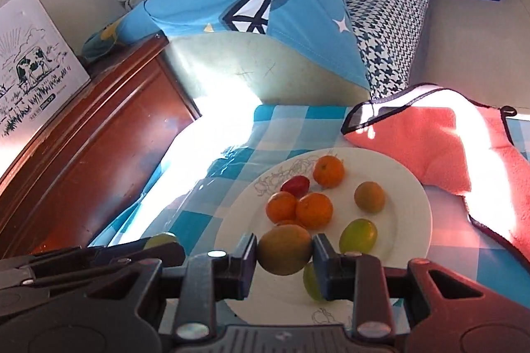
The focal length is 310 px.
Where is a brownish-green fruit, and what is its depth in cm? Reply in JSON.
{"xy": [285, 254], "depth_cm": 12.8}
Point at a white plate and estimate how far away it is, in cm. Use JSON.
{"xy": [415, 188], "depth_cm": 25.6}
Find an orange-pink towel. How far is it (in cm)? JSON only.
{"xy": [506, 179], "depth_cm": 19.4}
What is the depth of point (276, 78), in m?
0.43
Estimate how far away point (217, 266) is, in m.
0.10
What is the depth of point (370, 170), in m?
0.30
